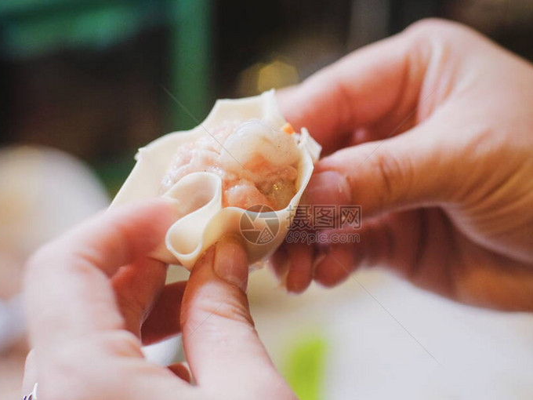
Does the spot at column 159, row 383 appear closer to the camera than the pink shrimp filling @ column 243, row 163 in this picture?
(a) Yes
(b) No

(a) Yes

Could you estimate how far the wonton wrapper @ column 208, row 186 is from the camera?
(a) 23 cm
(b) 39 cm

(a) 23 cm

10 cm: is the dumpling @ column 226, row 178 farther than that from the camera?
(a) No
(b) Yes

(b) Yes

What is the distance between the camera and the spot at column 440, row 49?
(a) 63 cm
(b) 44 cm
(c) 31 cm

(c) 31 cm

